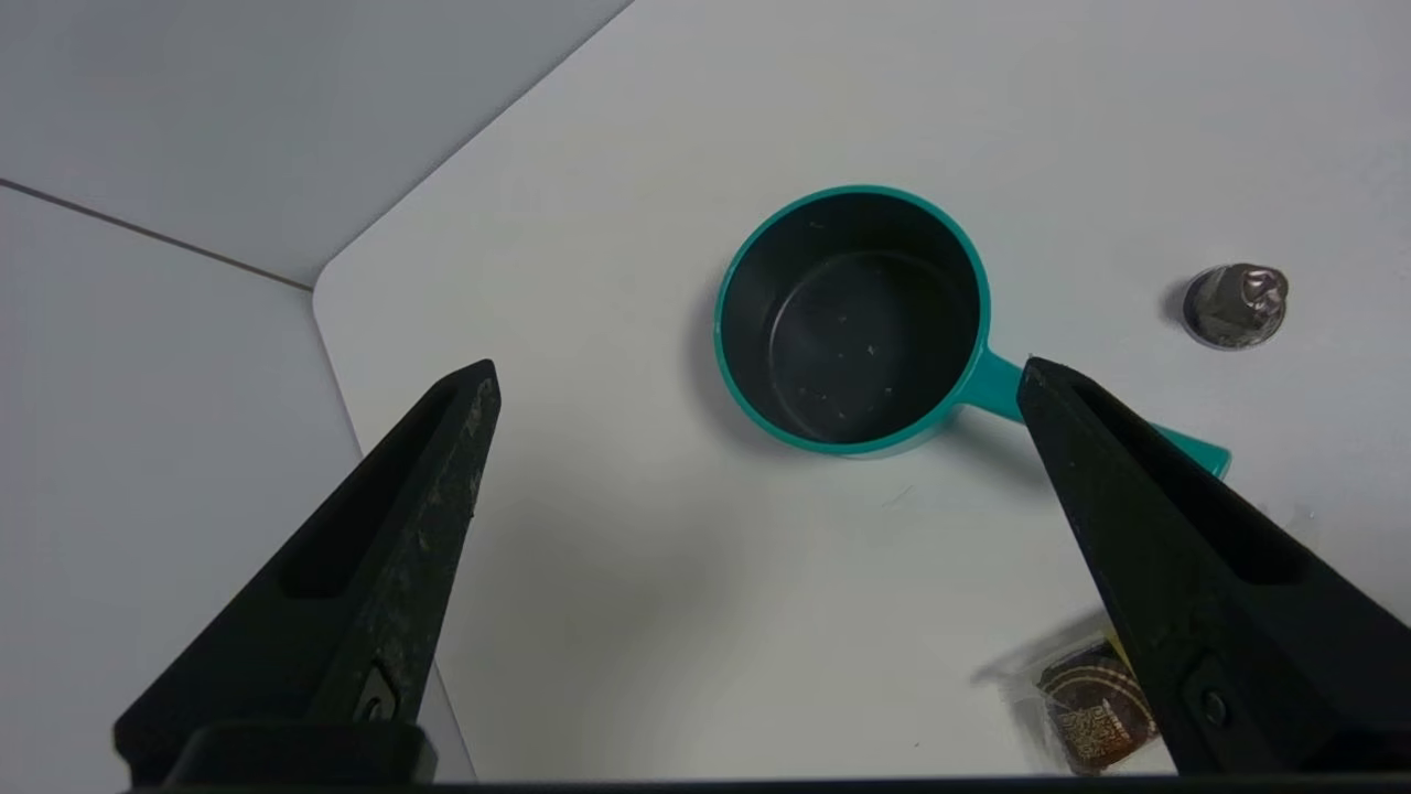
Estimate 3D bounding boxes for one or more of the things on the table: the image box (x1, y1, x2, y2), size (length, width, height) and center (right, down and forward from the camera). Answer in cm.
1. teal saucepan: [714, 185, 1022, 457], [11.5, 11.3, 6.6], [6.8, -2.7, 32.0] cm

